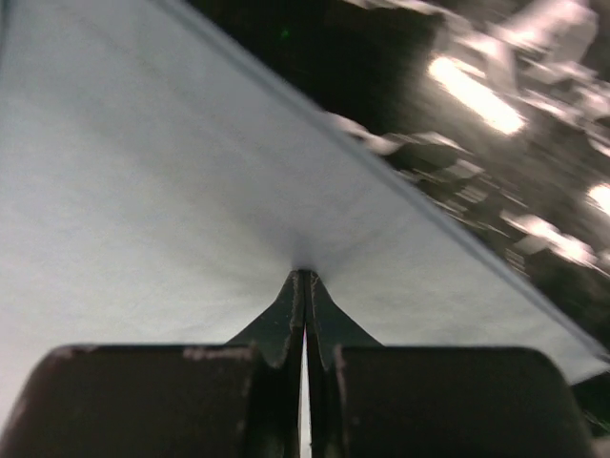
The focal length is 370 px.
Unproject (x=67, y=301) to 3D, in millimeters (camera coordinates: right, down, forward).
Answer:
(-119, 33, 182)

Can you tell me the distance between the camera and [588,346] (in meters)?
0.155

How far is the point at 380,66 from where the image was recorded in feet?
0.334

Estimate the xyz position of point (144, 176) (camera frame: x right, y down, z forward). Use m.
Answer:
(-0.059, -0.020, 0.134)

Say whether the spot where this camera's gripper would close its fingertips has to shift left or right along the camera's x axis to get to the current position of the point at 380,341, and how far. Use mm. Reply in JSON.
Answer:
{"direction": "right", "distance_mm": 35}

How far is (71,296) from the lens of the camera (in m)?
0.180

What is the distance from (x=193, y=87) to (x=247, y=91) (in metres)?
0.017

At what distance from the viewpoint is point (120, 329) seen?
0.627ft

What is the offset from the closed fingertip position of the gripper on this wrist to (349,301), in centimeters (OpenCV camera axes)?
(1.9, 0.9, 0.8)

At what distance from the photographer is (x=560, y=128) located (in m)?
0.105

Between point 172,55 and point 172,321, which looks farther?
point 172,321

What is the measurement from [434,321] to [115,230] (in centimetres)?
13.8

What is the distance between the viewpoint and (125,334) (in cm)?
19.3

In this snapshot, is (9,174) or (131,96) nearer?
(131,96)

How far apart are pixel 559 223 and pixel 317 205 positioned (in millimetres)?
81

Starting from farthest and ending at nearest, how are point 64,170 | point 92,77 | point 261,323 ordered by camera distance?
point 64,170 > point 92,77 > point 261,323

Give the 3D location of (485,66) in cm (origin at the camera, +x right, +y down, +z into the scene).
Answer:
(4.7, -4.4, 9.8)

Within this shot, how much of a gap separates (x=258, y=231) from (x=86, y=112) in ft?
0.230

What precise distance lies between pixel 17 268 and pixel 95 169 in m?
0.081

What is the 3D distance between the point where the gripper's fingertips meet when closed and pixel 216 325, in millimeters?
58

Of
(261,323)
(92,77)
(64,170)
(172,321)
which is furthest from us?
(172,321)

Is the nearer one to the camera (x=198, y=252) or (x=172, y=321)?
(x=198, y=252)

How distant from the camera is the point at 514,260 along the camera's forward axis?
0.440ft

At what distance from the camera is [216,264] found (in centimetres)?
15.6

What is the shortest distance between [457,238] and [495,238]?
0.041 ft

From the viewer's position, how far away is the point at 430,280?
0.476 ft

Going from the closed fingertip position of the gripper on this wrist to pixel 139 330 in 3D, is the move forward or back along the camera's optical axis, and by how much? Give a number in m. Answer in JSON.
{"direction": "forward", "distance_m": 0.040}
